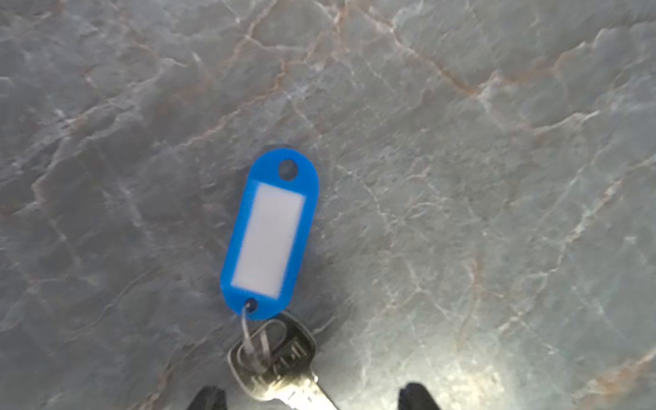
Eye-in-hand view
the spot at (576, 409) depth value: 13.9 cm
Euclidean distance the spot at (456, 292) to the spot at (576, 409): 5.6 cm
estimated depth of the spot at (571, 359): 13.8 cm
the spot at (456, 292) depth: 13.1 cm
